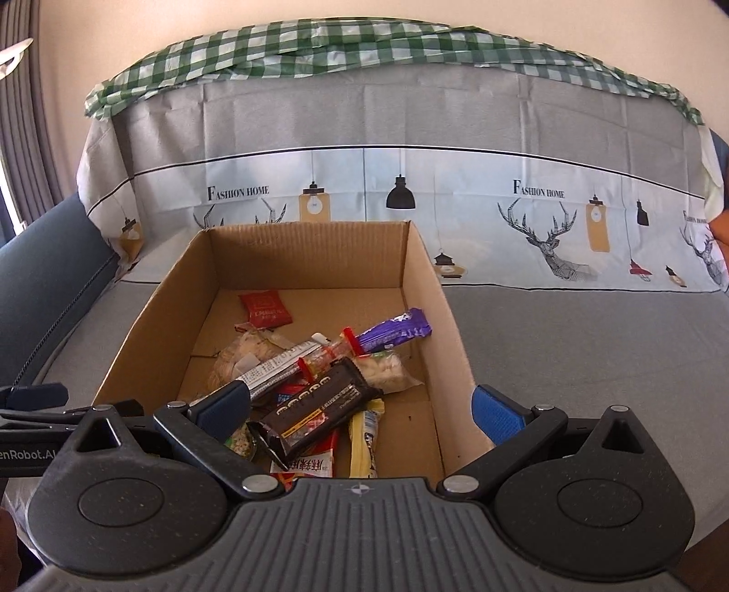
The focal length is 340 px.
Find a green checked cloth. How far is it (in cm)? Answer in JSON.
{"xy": [292, 48], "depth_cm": 49.4}
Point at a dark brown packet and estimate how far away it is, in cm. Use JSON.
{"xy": [327, 401], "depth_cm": 28.2}
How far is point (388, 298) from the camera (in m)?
0.460
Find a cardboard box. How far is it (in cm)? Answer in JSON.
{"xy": [335, 274], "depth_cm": 46.1}
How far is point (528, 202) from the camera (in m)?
0.618
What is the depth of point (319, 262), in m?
0.450
